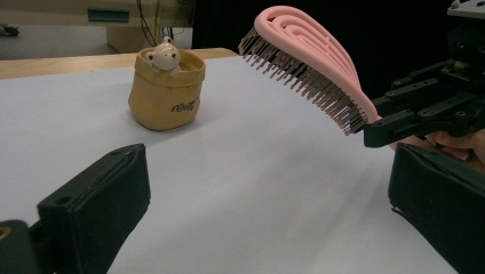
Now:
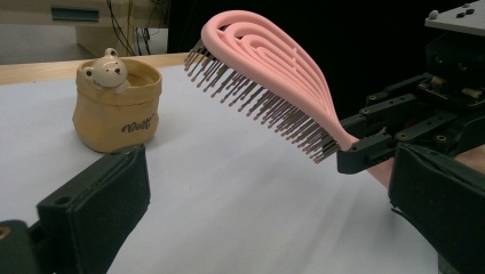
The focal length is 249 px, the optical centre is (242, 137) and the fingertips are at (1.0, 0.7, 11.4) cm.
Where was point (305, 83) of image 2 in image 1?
[336, 65]
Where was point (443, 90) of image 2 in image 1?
[464, 73]
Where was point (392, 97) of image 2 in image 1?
[416, 81]
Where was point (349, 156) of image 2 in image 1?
[375, 131]
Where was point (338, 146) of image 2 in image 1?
[364, 119]
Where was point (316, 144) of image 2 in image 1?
[345, 117]
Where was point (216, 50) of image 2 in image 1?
[269, 35]
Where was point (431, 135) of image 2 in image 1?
[452, 111]
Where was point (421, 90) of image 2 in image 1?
[444, 74]
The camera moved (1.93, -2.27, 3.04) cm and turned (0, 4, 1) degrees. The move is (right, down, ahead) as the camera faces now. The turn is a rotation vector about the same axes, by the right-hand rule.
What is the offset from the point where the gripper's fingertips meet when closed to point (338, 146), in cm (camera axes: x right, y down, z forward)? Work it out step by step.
In image 1: (364, 119)
Lens distortion: small
With the camera's turn undone = (364, 119) rotated by (0, -4, -1) degrees = (343, 118)
Shift in y = 118 - 146 = -28 px
Pixels from centre = 118 - 137 = -19 px
Depth = (focal length * move down - pixels from centre * move ahead) / shift = (249 * (-2.27) - (-19) * 3.04) / (-28) = (-565.23 - (-57.76)) / (-28) = -507.47 / (-28) = 18.1 cm
Right of the camera = (x - centre x) * depth / focal length = (338 - 242) * 18.1 / 249 = 7.0 cm
Down from the camera = (y - centre y) * depth / focal length = (146 - 137) * 18.1 / 249 = 0.7 cm
From the fingertips = (right, down, depth) - fingertips = (7.0, 0.7, 18.1) - (1.0, 0.7, 11.4) = (6.0, 0.0, 6.7) cm
Would the fingertips close on that exact spot? no
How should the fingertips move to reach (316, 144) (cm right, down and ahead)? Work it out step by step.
In image 1: (345, 117)
Lens distortion: small
With the camera's turn undone = (345, 117) rotated by (0, -4, -1) degrees = (325, 116)
Shift in y = 116 - 144 = -28 px
Pixels from centre = 116 - 137 = -21 px
Depth = (focal length * move down - pixels from centre * move ahead) / shift = (249 * (-2.27) - (-21) * 3.04) / (-28) = (-565.23 - (-63.84)) / (-28) = -501.39 / (-28) = 17.9 cm
Right of the camera = (x - centre x) * depth / focal length = (316 - 242) * 17.9 / 249 = 5.3 cm
Down from the camera = (y - centre y) * depth / focal length = (144 - 137) * 17.9 / 249 = 0.5 cm
From the fingertips = (right, down, depth) - fingertips = (5.3, 0.5, 17.9) - (1.0, 0.7, 11.4) = (4.3, -0.2, 6.5) cm
Would the fingertips close on that exact spot? no
